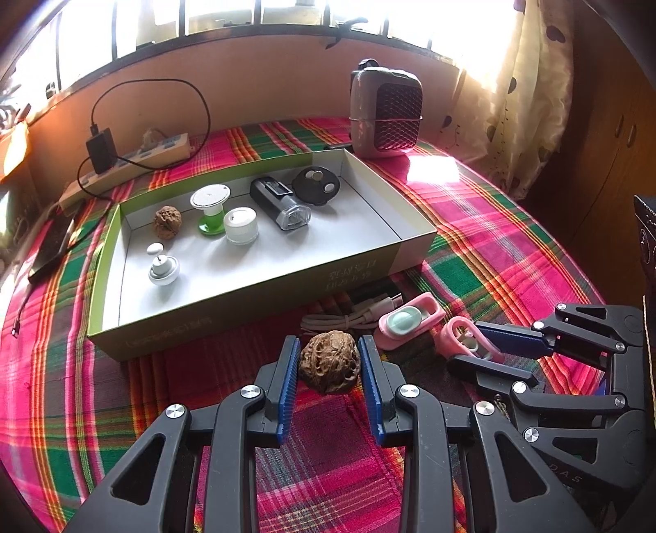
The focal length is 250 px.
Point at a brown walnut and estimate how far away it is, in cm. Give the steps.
Position in the image: (330, 362)
Edges: (329, 331), (329, 394)
Size in the image = 394 - 331 = 63 px
Real size ~ 2.7 cm
Distance from the camera = focal length * real size / size in the image = 250 * 2.7 / 63 = 10.7 cm
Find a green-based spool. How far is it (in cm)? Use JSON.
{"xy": [210, 205], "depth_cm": 17.1}
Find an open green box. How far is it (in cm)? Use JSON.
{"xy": [254, 299], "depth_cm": 13.4}
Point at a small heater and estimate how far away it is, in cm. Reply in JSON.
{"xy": [386, 113], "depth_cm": 26.1}
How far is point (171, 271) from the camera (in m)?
0.152
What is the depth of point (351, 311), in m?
0.162
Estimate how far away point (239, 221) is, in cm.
18.1
